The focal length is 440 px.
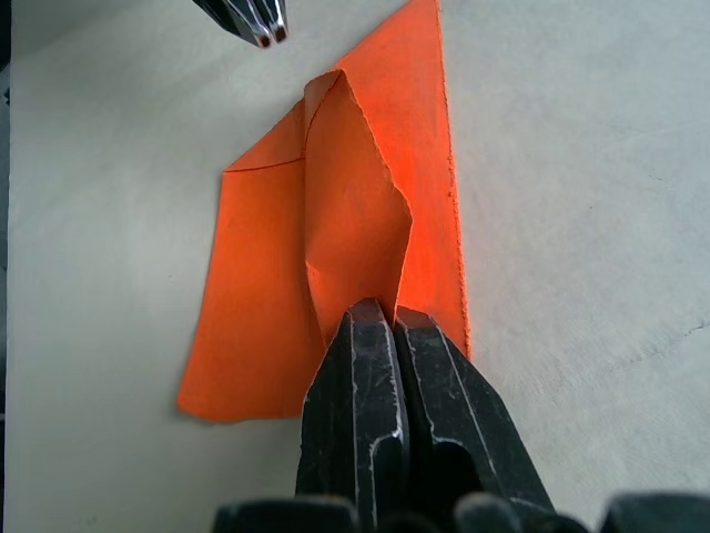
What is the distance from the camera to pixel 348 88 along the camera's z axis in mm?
123

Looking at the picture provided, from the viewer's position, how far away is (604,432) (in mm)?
87

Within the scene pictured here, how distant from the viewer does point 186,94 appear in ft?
0.56

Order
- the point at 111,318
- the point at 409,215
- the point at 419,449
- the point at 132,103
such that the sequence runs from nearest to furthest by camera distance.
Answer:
1. the point at 419,449
2. the point at 409,215
3. the point at 111,318
4. the point at 132,103

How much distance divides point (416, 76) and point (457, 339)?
3.35 inches

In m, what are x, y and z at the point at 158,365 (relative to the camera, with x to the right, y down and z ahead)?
(-0.056, 0.029, 0.123)

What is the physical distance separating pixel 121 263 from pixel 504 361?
12.2 cm

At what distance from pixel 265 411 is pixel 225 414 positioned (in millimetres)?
12

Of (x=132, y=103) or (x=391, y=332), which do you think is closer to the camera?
(x=391, y=332)

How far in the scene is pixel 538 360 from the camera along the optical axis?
96 millimetres

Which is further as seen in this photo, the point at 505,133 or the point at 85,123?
the point at 85,123

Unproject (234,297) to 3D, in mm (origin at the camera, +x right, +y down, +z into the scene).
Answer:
(-35, 10, 125)

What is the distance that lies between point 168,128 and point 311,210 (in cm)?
8.5

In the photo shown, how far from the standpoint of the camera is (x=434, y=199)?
117mm

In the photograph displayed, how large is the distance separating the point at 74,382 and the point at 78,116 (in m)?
0.12

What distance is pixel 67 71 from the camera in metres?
0.20

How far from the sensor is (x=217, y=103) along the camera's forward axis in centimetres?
16.3

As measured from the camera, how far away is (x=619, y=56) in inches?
4.77

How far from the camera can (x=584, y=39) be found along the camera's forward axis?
0.417 ft

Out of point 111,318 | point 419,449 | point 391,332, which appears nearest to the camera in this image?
point 419,449

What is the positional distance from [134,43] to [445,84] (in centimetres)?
14.9

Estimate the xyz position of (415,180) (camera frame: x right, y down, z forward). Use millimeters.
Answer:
(17, -23, 121)

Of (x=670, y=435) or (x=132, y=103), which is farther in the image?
(x=132, y=103)
